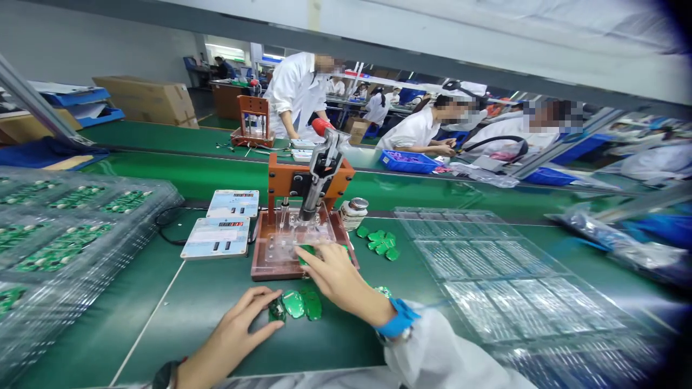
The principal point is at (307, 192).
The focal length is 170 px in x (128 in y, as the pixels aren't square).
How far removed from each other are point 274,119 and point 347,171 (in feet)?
3.786

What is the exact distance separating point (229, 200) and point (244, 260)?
0.669 feet

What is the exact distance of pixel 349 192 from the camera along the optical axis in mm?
1767

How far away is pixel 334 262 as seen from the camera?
25.1 cm

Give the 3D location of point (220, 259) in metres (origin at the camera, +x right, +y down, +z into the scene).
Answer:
(-0.182, 0.186, 0.354)

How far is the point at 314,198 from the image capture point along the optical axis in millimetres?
228

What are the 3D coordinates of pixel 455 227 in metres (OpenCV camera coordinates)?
(0.474, 0.147, 0.534)

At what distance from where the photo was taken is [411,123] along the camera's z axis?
3.489 feet

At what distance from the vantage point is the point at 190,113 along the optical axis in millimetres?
2009

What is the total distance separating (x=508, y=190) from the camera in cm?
95.8

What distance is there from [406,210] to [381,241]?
0.201 m

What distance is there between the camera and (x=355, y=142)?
135.20 inches

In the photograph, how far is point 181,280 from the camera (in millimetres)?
313

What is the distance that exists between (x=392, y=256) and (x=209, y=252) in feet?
1.353

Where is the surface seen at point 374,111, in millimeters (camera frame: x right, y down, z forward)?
(1339, -2111, 3308)

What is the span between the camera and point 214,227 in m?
0.384

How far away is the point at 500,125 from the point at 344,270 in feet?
6.190

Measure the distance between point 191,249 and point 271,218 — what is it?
0.188 m
